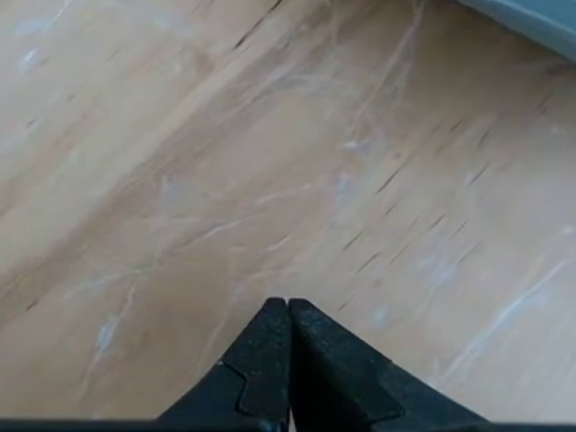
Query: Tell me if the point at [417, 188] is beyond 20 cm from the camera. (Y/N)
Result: N
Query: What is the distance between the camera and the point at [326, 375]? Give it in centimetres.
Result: about 7.3 cm
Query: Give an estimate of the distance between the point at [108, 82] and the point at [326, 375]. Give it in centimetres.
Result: about 8.4 cm
